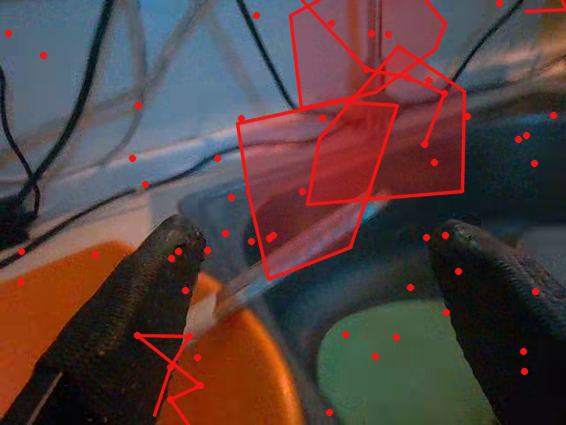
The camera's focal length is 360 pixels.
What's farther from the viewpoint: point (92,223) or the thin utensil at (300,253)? point (92,223)
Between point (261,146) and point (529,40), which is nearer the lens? point (261,146)
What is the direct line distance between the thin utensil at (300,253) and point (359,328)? 0.300 meters
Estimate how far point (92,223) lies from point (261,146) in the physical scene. 0.208 meters
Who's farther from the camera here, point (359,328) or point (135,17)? point (359,328)
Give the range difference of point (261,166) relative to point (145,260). 0.344 meters
